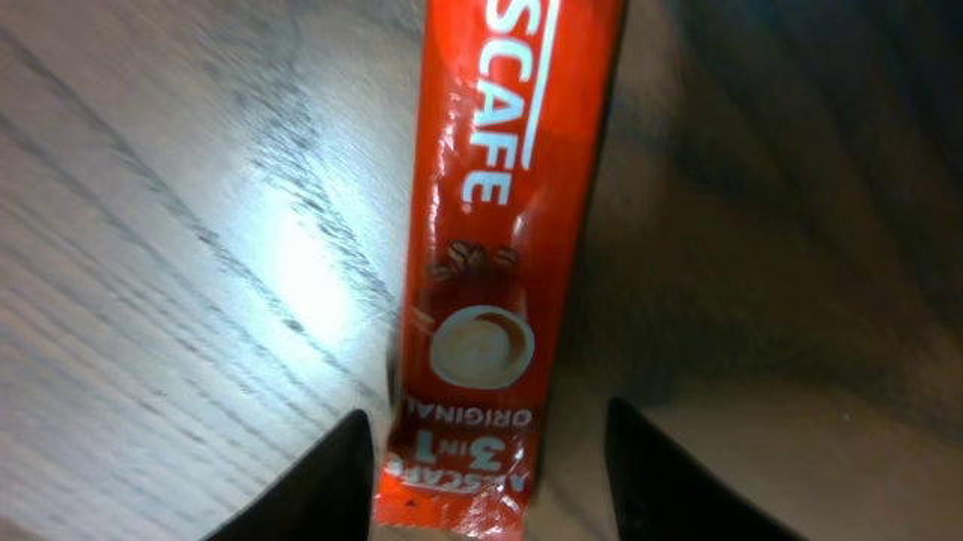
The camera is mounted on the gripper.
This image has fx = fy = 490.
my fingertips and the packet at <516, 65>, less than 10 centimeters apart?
Yes
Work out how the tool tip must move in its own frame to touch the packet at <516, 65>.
0.6 centimeters right / 6.8 centimeters up / 0.7 centimeters forward
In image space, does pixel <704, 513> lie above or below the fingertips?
Below
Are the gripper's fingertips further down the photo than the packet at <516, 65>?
Yes
